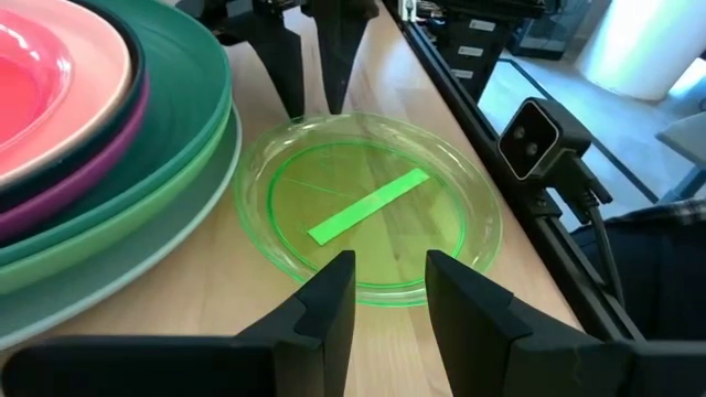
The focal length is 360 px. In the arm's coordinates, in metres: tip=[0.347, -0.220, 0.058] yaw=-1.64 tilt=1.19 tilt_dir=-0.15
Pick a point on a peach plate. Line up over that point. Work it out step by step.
Peach plate: pixel (94, 43)
Spot straight below the gripper: (350, 353)
Error right in the picture ≈ -0.142 m
Error up in the picture ≈ 0.112 m
Picture right, in the arm's axes = (cos(yaw), sin(yaw)) = (cos(-1.64), sin(-1.64)) = (-0.069, -0.998)
Picture up, in the arm's axes = (-sin(yaw), cos(yaw)) = (0.998, -0.069)
Move = error right * picture right + error up * picture up = -0.142 * (-0.069, -0.998) + 0.112 * (0.998, -0.069) = (0.122, 0.134) m
Target = tip + move = (0.347, -0.220) + (0.122, 0.134) = (0.469, -0.086) m
Length of the move = sqrt(0.122^2 + 0.134^2) = 0.181 m
Lined up before the move (within 0.02 m)? 0.181 >= 0.02, so no
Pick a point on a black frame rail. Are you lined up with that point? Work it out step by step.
Black frame rail: pixel (607, 323)
Spot straight below the gripper: (350, 353)
Error right in the picture ≈ 0.134 m
Error up in the picture ≈ 0.025 m
Picture right, in the arm's axes = (cos(yaw), sin(yaw)) = (cos(-1.64), sin(-1.64)) = (-0.069, -0.998)
Picture up, in the arm's axes = (-sin(yaw), cos(yaw)) = (0.998, -0.069)
Move = error right * picture right + error up * picture up = 0.134 * (-0.069, -0.998) + 0.025 * (0.998, -0.069) = (0.016, -0.135) m
Target = tip + move = (0.347, -0.220) + (0.016, -0.135) = (0.363, -0.355) m
Length of the move = sqrt(0.016^2 + (-0.135)^2) = 0.136 m
Lined up (within 0.02 m)? 0.136 >= 0.02, so no
